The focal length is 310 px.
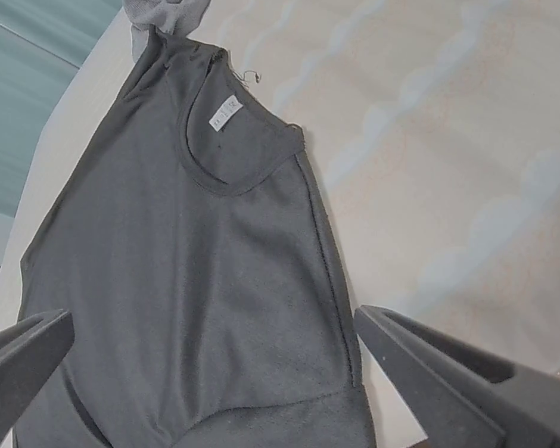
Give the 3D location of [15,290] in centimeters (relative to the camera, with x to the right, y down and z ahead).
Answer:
(-60.8, 19.0, 56.8)

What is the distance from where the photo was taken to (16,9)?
3.123 feet

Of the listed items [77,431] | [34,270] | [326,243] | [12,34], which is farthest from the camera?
[12,34]

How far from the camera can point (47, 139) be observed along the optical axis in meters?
0.990

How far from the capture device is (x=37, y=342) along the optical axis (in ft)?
0.218

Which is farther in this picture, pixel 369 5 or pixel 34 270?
pixel 34 270

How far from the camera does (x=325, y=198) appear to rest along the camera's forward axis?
17.0 cm

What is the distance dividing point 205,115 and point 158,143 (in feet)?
0.248

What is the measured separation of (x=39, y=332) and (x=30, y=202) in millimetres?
992

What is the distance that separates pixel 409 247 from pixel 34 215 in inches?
34.04

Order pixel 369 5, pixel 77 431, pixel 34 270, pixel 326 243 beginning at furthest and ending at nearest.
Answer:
1. pixel 34 270
2. pixel 77 431
3. pixel 369 5
4. pixel 326 243

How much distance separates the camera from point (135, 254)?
0.873 ft

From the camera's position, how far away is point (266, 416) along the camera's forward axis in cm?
14.6

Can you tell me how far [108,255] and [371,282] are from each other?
269 millimetres

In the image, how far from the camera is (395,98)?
15.7 centimetres

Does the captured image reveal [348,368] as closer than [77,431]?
Yes

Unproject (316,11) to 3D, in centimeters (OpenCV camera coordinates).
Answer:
(3.6, -16.4, 21.2)

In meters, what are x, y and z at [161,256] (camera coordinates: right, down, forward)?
(-0.094, 0.029, 0.241)

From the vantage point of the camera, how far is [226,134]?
9.43 inches

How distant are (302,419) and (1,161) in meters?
2.576

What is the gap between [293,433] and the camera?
0.447 feet

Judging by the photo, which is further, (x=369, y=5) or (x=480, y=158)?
(x=369, y=5)

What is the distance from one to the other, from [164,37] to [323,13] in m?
0.216
